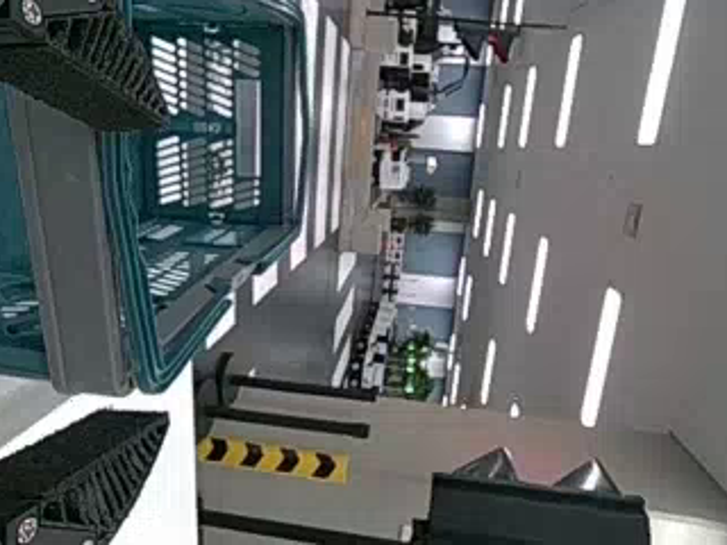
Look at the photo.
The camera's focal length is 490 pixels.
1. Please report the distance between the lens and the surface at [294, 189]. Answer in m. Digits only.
0.477
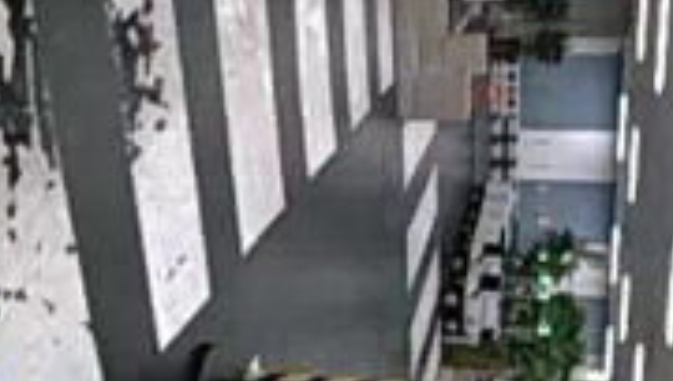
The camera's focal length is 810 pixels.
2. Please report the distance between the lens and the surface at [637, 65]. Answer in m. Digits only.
12.057
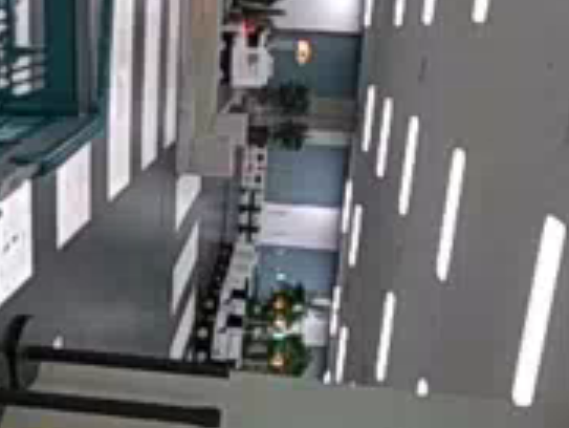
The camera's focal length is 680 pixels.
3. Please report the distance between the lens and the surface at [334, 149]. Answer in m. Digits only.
11.709
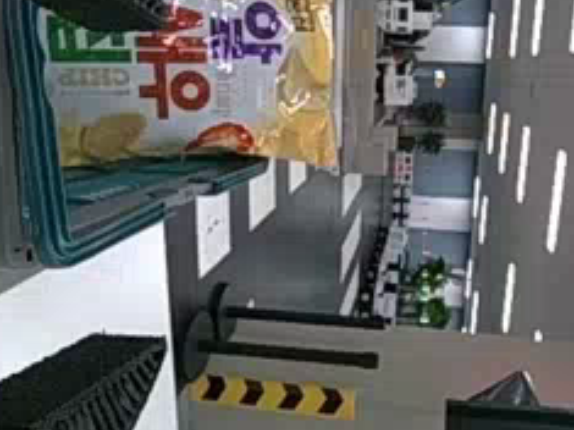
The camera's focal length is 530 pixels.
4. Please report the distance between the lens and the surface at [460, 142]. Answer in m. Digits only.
11.238
